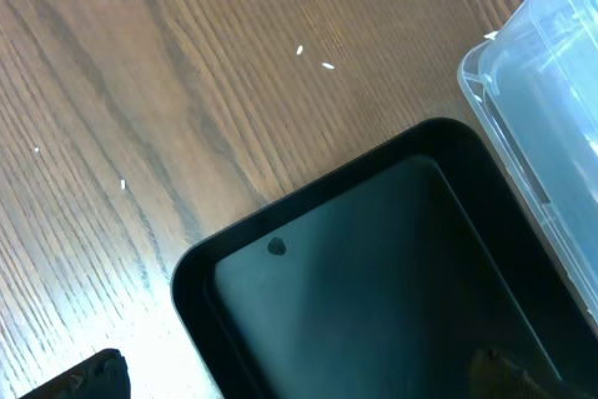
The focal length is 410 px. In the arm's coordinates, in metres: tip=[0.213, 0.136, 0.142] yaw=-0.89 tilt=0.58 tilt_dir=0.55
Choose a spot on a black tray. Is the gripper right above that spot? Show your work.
Black tray: pixel (342, 298)
Spot straight below the gripper: (274, 310)
Error right in the image ≈ 0.043 m
Error up in the image ≈ 0.008 m
Image right, in the arm's axes = (cos(yaw), sin(yaw)) = (cos(-0.89), sin(-0.89)) = (0.629, -0.777)
Image up, in the arm's axes = (-sin(yaw), cos(yaw)) = (0.777, 0.629)
Move = error right · image right + error up · image up = 0.043 · (0.629, -0.777) + 0.008 · (0.777, 0.629) = (0.033, -0.028) m
Target = tip + move = (0.213, 0.136) + (0.033, -0.028) = (0.246, 0.108) m
Length of the move = √(0.033² + (-0.028)²) = 0.043 m
Lined up (within 0.02 m)? 0.043 ≥ 0.02, so no
